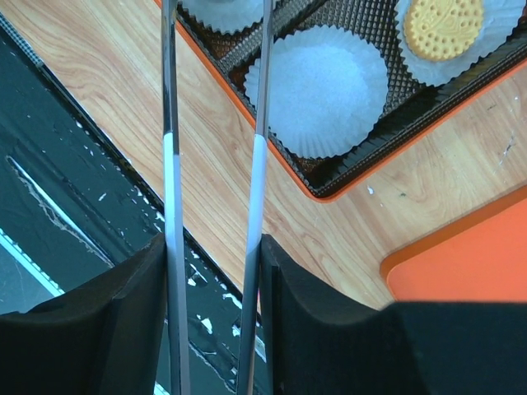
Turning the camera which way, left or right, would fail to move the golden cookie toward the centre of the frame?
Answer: left
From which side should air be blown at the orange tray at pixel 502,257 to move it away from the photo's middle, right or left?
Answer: left
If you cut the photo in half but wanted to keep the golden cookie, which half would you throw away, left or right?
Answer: left
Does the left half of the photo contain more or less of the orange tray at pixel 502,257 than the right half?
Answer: less
